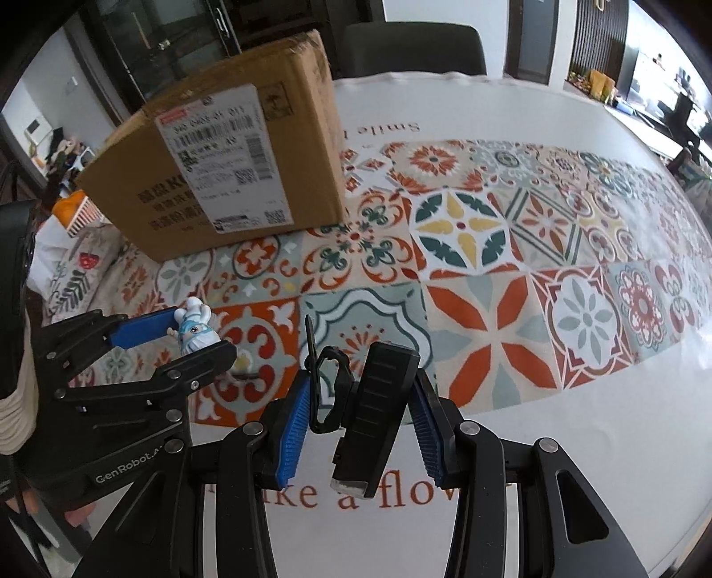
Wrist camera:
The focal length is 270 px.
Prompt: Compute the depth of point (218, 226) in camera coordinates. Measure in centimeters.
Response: 21.6

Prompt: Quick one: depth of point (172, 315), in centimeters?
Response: 15.8

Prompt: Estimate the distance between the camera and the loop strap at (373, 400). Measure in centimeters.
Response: 10.3

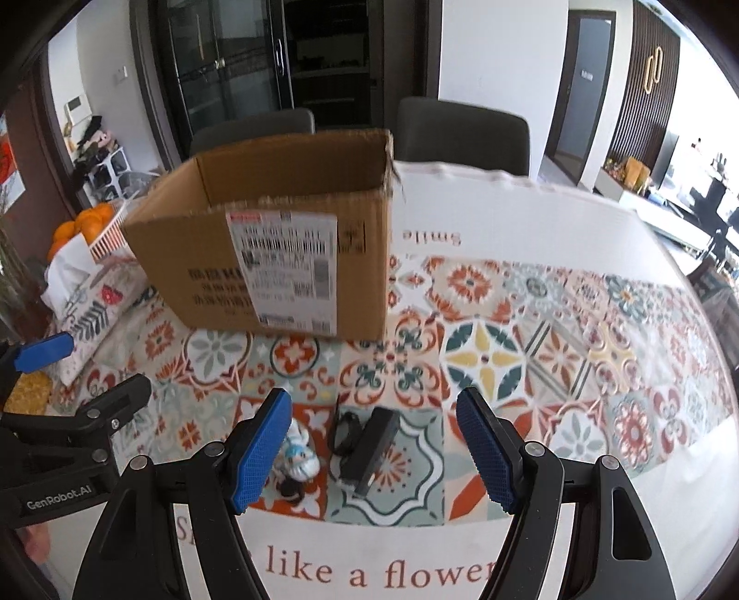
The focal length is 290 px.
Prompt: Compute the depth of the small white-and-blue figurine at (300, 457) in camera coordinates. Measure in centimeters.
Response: 18.7

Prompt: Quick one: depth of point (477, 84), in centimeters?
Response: 90.2

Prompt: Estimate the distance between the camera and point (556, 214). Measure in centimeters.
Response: 42.7

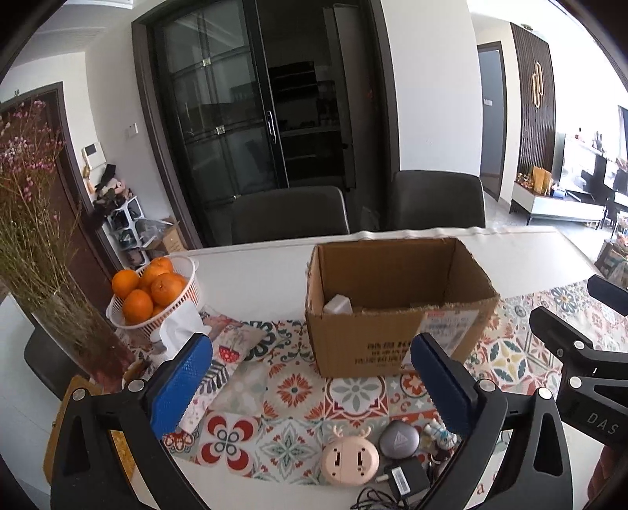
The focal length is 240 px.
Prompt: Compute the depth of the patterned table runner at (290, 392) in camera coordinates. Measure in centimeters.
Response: 33.7

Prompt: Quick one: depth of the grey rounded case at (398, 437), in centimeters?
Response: 23.3

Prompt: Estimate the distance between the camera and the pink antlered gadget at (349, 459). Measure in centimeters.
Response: 21.6

